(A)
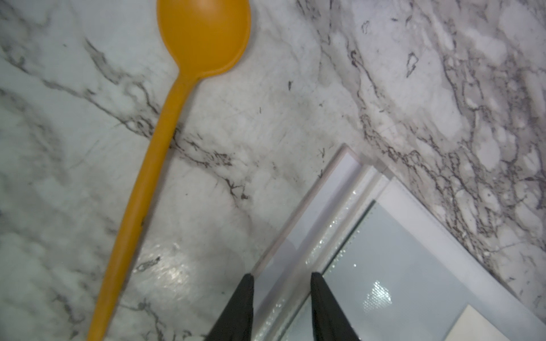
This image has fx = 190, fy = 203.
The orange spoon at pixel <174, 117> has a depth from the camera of 84 millimeters.
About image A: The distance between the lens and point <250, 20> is 87 millimeters.
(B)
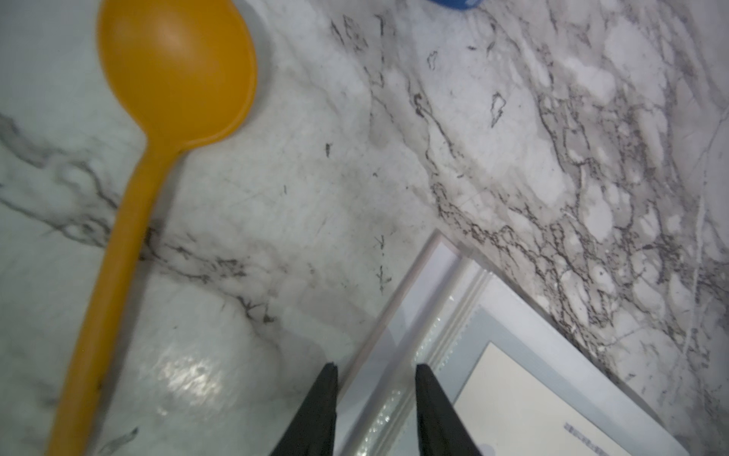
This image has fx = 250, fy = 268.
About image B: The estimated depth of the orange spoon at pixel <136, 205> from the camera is 69 millimeters.
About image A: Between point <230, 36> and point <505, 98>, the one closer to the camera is point <230, 36>.
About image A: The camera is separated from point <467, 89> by 129 millimeters.
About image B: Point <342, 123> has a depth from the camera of 93 millimeters.
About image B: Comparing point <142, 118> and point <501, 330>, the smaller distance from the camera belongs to point <142, 118>.
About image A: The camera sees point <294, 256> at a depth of 101 millimeters.
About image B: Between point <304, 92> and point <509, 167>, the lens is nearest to point <304, 92>.
